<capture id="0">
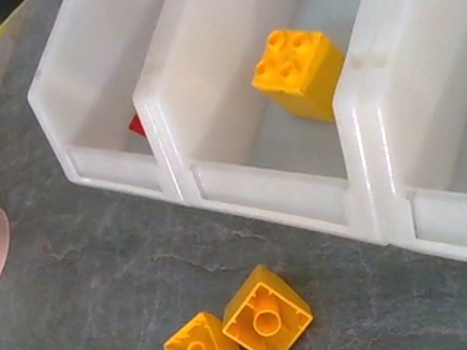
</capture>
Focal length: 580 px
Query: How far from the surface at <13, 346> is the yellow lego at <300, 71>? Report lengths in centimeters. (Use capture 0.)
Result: 30.7
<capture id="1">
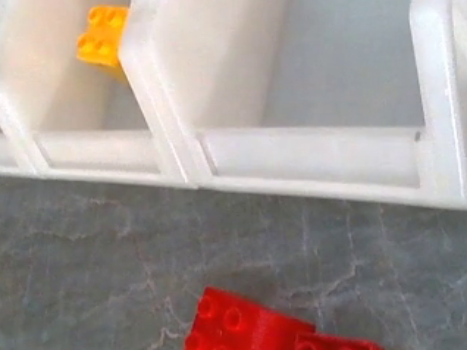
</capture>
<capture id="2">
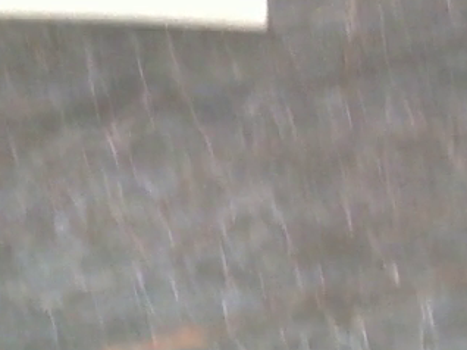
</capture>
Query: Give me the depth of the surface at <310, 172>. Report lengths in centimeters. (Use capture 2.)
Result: 21.9
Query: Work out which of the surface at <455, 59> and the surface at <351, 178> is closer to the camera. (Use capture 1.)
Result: surface at <455, 59>
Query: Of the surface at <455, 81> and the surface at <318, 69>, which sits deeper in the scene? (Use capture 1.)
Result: surface at <318, 69>
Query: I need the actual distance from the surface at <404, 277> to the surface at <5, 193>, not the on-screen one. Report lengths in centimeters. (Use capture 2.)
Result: 16.2
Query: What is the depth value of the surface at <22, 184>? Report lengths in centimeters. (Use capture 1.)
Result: 40.0
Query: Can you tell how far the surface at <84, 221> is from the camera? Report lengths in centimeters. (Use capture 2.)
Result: 22.9
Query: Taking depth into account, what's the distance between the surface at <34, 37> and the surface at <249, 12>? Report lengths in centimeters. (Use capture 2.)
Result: 10.3
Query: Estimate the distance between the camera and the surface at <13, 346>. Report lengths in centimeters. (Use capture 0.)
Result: 43.0
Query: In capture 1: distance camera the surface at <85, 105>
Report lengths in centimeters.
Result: 34.3
